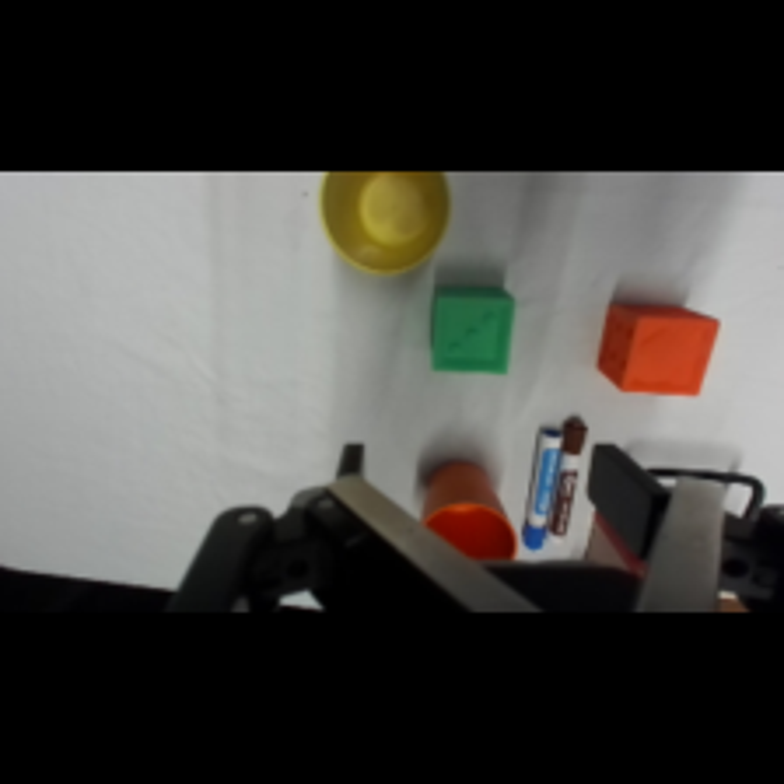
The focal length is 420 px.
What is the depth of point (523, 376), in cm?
36.4
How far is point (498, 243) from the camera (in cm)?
32.9
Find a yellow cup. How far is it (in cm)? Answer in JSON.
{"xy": [379, 222], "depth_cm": 32.9}
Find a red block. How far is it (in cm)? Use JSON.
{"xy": [649, 348], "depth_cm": 29.8}
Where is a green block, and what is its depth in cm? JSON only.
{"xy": [470, 327], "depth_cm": 30.4}
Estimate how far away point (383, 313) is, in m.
0.354
